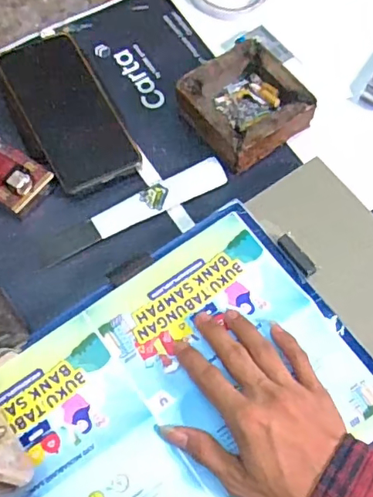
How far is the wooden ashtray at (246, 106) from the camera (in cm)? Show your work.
Edge pixels: (198, 134), (289, 71)
Real size ≈ 10.7 cm
Apparent size = √((289 − 198)² + (134 − 71)²) = 111 px
Focal length ≈ 510 px
Distance from the camera = focal length × real size / apparent size = 510 × 10.7 / 111 = 49.2 cm
